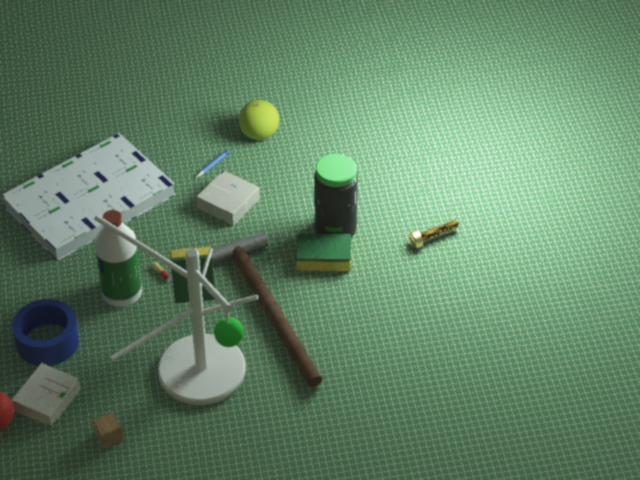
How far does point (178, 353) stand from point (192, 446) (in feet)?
0.578

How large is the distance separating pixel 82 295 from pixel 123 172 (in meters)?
0.270

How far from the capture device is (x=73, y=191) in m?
2.868

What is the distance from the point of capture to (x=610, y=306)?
8.925ft

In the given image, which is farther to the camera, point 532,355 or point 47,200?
point 47,200

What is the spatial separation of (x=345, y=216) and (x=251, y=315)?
0.769ft

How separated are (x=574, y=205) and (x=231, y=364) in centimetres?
69.2

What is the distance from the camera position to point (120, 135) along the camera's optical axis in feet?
9.732

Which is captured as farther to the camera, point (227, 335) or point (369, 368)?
point (369, 368)

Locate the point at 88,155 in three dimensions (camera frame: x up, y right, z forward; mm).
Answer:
(150, -411, 2930)

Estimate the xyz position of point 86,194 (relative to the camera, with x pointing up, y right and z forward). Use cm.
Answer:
(7.9, -40.5, 286.3)

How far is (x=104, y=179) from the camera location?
9.476ft

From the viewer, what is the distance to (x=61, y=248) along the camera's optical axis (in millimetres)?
2784

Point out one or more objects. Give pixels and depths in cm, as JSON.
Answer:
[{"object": "bottle", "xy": [117, 263], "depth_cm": 264.6}]

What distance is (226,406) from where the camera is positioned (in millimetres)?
2579

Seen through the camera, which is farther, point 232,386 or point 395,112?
point 395,112

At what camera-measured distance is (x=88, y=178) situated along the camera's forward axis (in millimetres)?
2890

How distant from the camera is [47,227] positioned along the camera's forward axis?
280.8 cm
